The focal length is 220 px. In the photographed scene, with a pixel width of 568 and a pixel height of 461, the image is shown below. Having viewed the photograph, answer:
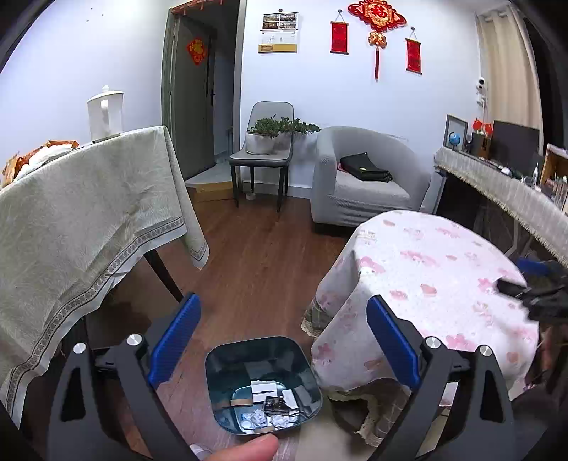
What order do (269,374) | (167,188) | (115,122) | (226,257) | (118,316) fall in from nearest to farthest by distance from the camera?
(115,122)
(167,188)
(269,374)
(118,316)
(226,257)

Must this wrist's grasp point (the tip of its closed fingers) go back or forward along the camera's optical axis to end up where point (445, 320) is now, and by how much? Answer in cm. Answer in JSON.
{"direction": "forward", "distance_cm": 9.7}

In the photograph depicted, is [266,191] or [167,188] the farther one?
[266,191]

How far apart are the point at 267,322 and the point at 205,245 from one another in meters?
0.405

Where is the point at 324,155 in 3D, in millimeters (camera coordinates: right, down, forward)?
(222, -416, 1077)

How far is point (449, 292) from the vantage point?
10.73 inches

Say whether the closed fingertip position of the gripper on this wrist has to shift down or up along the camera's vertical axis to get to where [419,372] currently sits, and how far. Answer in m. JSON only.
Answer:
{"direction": "down", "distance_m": 0.017}

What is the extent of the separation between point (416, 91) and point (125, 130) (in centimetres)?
241.6

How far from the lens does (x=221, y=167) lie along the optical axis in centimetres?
275.6

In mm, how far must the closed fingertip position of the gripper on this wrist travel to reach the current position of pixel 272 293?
858

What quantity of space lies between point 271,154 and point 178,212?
3.633 feet

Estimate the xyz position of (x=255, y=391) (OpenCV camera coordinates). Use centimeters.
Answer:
(-8.1, 47.2, 53.0)

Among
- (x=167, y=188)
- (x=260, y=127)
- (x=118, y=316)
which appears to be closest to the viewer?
(x=167, y=188)

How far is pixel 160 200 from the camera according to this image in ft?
1.491

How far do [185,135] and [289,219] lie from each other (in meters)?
1.632

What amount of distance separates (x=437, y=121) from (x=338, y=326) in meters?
1.894

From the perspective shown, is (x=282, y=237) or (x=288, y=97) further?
(x=288, y=97)

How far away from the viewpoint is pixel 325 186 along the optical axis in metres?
1.176

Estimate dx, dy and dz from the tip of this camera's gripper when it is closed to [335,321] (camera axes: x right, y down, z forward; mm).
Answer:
(93, 115, 218)

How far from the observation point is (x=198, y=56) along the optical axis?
1.751 m

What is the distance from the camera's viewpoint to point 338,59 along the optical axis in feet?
4.058

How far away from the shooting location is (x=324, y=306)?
1.497 feet

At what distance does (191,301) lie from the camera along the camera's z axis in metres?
0.102

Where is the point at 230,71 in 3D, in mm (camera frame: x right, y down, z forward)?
(-736, -2333, 2392)

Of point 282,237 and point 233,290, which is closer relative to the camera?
point 233,290

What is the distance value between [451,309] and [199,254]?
0.633 metres

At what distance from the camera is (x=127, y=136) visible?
0.325 meters
